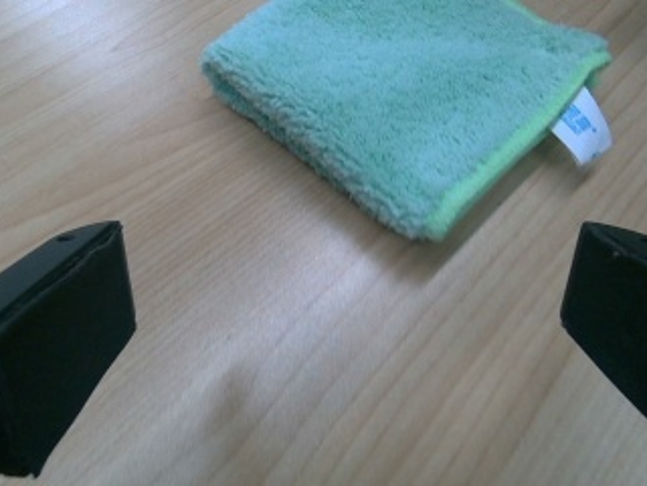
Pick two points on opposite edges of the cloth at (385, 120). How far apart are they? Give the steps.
Real span ≈ 13.7 cm
Opposite edges: (251, 120), (603, 120)
Span in the image = 603 − 251 = 352 px
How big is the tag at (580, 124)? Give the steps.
Real span ≈ 2.2 cm
Opposite edges: (566, 107), (603, 152)
Span in the image = √((603 − 566)² + (152 − 107)²) = 58 px
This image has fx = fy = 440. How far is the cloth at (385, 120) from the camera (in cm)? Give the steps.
Depth = focal length × real span ÷ span in the image = 440 × 13.7 ÷ 352 = 17.1 cm
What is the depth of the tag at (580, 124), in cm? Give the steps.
Depth = focal length × real span ÷ span in the image = 440 × 2.2 ÷ 58 = 16.7 cm
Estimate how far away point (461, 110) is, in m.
0.168
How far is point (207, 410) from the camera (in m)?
0.138
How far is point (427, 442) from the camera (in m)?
0.134
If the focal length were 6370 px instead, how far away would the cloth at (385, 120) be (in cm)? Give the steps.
Depth = focal length × real span ÷ span in the image = 6370 × 13.7 ÷ 352 = 247.9 cm
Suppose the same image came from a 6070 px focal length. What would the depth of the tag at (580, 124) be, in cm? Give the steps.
Depth = focal length × real span ÷ span in the image = 6070 × 2.2 ÷ 58 = 230.2 cm
